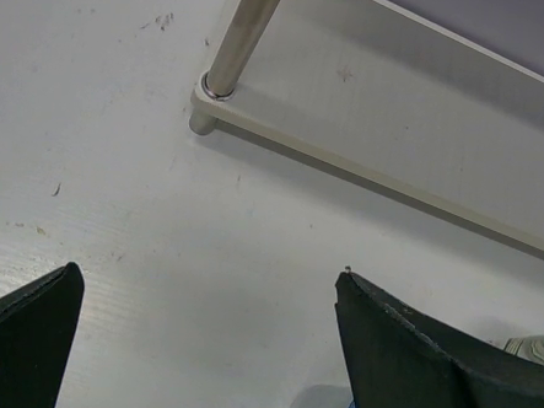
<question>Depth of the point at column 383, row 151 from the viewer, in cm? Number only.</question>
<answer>45.4</answer>
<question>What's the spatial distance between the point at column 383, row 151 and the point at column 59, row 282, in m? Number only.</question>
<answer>0.372</answer>
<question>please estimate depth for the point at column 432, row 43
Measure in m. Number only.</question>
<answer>0.525</answer>
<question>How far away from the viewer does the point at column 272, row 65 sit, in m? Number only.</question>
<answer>0.440</answer>
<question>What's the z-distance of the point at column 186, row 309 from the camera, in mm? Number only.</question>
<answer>403</answer>
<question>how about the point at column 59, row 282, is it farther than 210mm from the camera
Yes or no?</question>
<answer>no</answer>
